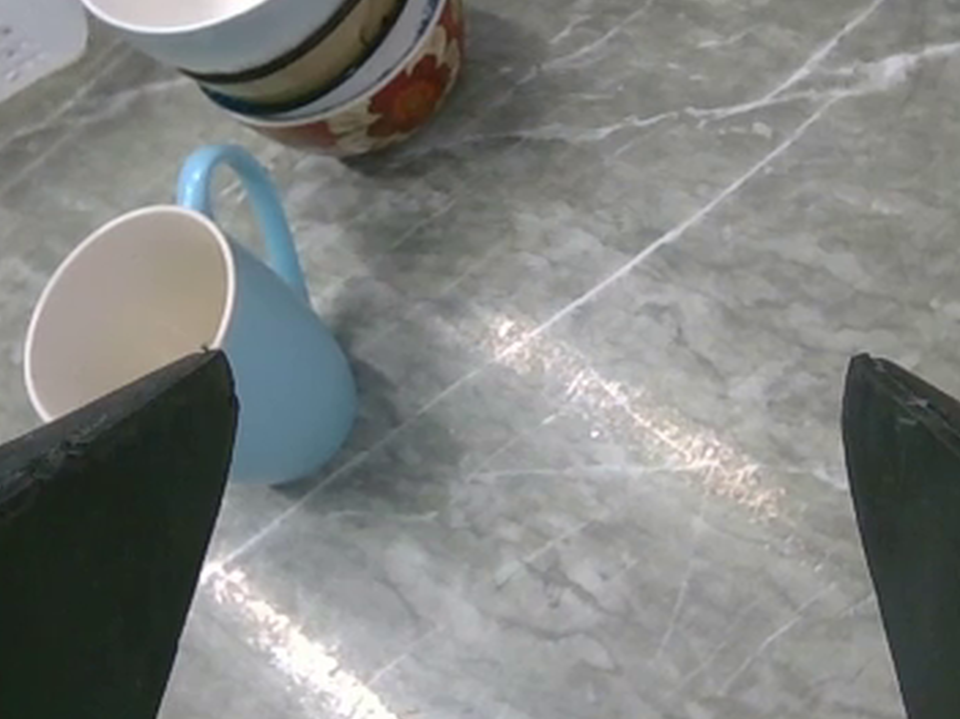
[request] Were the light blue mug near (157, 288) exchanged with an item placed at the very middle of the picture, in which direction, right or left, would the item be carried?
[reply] Left.
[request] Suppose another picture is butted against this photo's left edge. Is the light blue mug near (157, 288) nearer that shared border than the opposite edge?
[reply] Yes.
